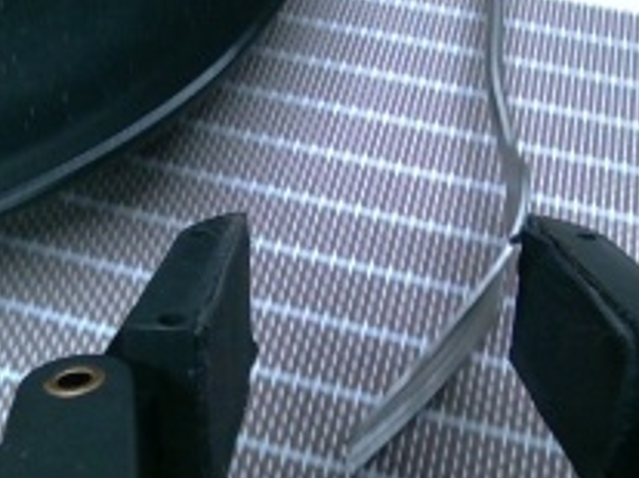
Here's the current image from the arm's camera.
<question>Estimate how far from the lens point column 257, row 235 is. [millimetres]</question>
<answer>135 mm</answer>
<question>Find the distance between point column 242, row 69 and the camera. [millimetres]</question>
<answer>157 mm</answer>
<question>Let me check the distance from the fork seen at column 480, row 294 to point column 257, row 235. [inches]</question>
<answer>1.8 in</answer>
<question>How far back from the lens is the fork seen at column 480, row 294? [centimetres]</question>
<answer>12.4 cm</answer>
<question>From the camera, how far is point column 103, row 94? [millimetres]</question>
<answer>136 mm</answer>
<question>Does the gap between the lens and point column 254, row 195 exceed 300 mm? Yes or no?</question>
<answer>no</answer>
